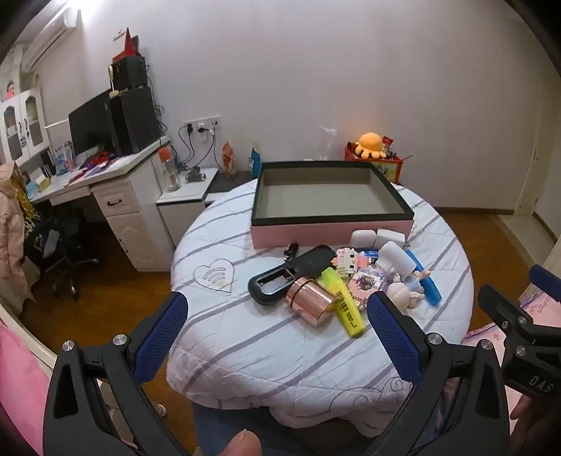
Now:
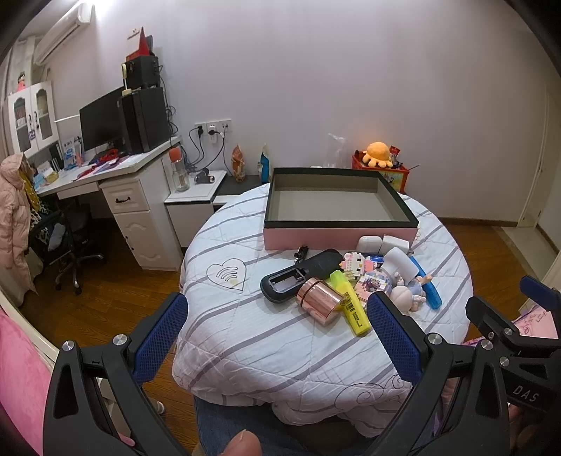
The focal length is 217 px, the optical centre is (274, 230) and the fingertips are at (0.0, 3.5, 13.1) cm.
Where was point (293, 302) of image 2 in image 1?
[282, 303]
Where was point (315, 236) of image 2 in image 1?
[305, 233]
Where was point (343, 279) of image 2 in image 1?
[335, 277]
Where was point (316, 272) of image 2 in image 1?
[307, 271]
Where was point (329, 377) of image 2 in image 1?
[322, 382]
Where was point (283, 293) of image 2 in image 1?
[271, 295]
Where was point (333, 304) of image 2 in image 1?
[325, 305]
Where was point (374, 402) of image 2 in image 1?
[371, 405]
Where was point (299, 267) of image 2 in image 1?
[288, 266]
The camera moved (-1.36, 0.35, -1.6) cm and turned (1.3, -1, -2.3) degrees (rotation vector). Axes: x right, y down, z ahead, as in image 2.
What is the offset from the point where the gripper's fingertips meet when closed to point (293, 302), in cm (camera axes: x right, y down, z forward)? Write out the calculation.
In image 1: (282, 303)
Lens distortion: small
Without the rotation = (282, 303) rotated by (-1.3, 1, 2.3) degrees = (283, 309)
Shift in x = 283 − 293 = -10 px
Pixels from centre = 283 − 274 = 9 px
Depth = (focal length × move right − pixels from centre × move ahead) ÷ shift = (217 × (-1.36) − 9 × (-1.6)) ÷ (-10) = (-295.12 − (-14.4)) ÷ (-10) = -280.72 ÷ (-10) = 28.1 cm
Right of the camera ≈ 2.5 cm
Down from the camera ≈ 9.7 cm
From the fingertips = (right, down, depth) − fingertips = (2.5, 9.7, 28.1) − (0.0, 3.5, 13.1) = (2.5, 6.2, 15.0) cm
If I closed now, would that point be between the fingertips? no
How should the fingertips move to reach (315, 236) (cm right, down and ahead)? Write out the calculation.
In image 1: (305, 233)
Lens distortion: small
Without the rotation = (305, 233) rotated by (-1.3, 1, 2.3) degrees = (309, 239)
Shift in x = 309 − 315 = -6 px, too small to triangulate
Depth by eye ≈ 35.7 cm
Right of the camera = (x − centre x) × depth ÷ focal length = (315 − 274) × 35.7 ÷ 217 = 6.7 cm
Down from the camera = (y − centre y) × depth ÷ focal length = (236 − 230) × 35.7 ÷ 217 = 1.0 cm
From the fingertips = (right, down, depth) − fingertips = (6.7, 1.0, 35.7) − (0.0, 3.5, 13.1) = (6.7, -2.5, 22.6) cm
If I closed now, would that point be between the fingertips? no
